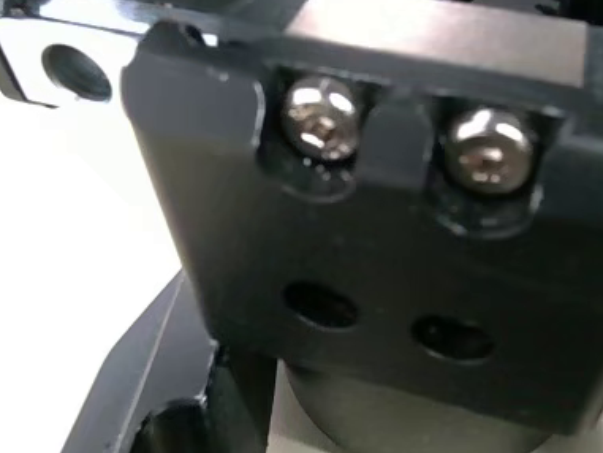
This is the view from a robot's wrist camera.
distance camera pixel <360, 430>
I need it in m. Round it.
roughly 0.08 meters

If I'm looking through this camera, how far away is pixel <8, 308> in m? Round it.
roughly 0.11 meters

How far is pixel <11, 433> from where the picture was taken in m? Round it.
roughly 0.09 meters

Looking at this photo, what's the depth of pixel <307, 425> in m? Round it.
roughly 0.09 meters

How far is pixel <220, 277> from me, looking through this camera in m? Round it.
roughly 0.05 meters

Is the camera more than 0.1 meters away from pixel <181, 447>? Write 1 for yes and 0 for no.
0

Tell me the distance between the camera and pixel <127, 342>. I need it in m. Round it.
roughly 0.07 meters

I want to know how far pixel <360, 430> is from pixel <181, 447>. I need it in m. Round it.
roughly 0.02 meters

